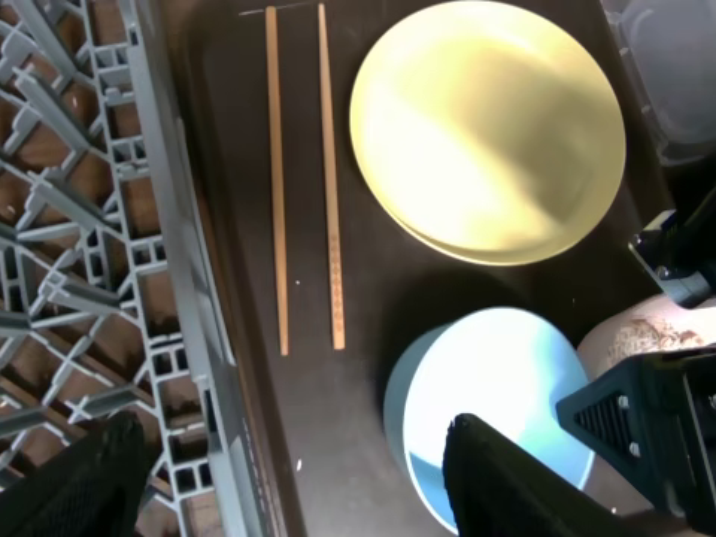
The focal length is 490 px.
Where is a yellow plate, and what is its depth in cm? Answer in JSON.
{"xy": [487, 127], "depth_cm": 33.5}
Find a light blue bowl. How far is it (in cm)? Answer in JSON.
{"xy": [490, 367], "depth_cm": 27.5}
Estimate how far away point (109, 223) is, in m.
0.299
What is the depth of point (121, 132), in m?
0.313
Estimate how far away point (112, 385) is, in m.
0.284
